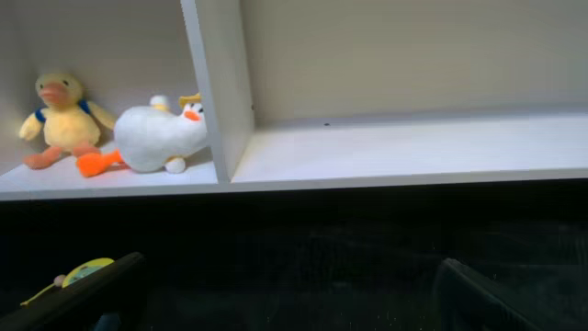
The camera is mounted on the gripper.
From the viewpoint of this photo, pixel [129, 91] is 450 millimeters away.
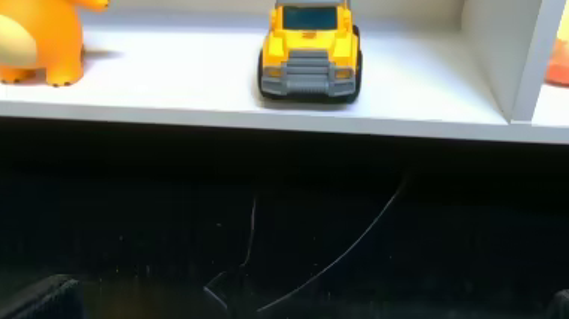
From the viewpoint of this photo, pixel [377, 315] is 278 millimeters away.
